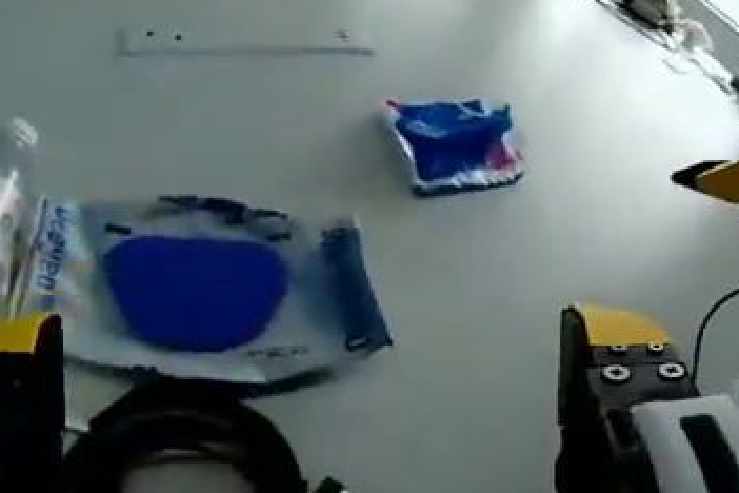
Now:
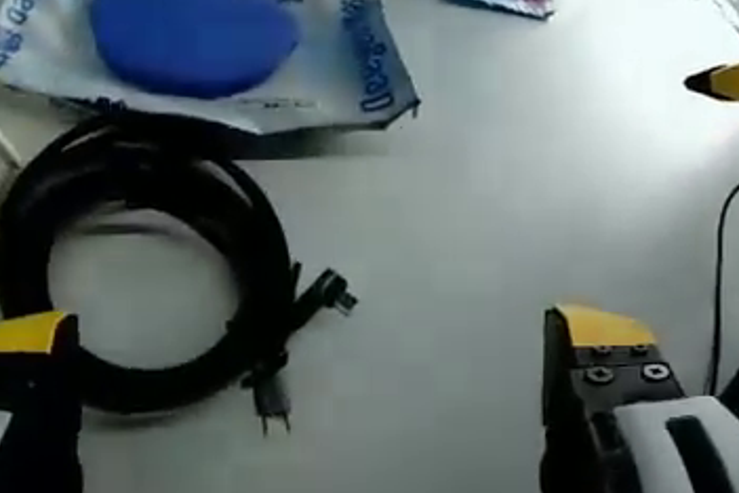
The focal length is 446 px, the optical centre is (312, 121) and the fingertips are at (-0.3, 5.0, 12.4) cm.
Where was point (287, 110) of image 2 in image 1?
[286, 358]
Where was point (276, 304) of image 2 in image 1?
out of view
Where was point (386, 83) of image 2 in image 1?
[364, 324]
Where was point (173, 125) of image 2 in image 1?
[199, 385]
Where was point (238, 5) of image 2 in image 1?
[233, 253]
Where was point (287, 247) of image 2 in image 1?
[298, 468]
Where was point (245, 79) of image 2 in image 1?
[247, 331]
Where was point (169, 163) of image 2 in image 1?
[200, 415]
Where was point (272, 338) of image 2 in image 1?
out of view
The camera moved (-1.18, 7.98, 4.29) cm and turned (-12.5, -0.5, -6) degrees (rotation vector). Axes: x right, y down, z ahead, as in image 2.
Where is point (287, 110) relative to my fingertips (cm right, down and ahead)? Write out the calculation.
In image 1: (286, 358)
Lens distortion: too large to triangulate
Depth ≈ 19.6 cm
Right of the camera = (x − centre x) × depth ÷ focal length = (287 − 312) × 19.6 ÷ 446 = -1.1 cm
Down from the camera = (y − centre y) × depth ÷ focal length = (110 − 121) × 19.6 ÷ 446 = -0.5 cm
Offset = (right, down, depth) − fingertips = (-1.1, -0.5, 19.6) − (-0.3, 5.0, 12.4) = (-0.8, -5.5, 7.2) cm
Between the fingers? no
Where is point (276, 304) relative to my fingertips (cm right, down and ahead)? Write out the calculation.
In image 1: out of view, so can't triangulate
Depth ≈ 14.1 cm
Right of the camera ≈ -1.2 cm
Down from the camera ≈ 6.2 cm
Offset = (right, down, depth) − fingertips = (-1.2, 6.2, 14.1) − (-0.3, 5.0, 12.4) = (-0.9, 1.2, 1.7) cm
Between the fingers? no
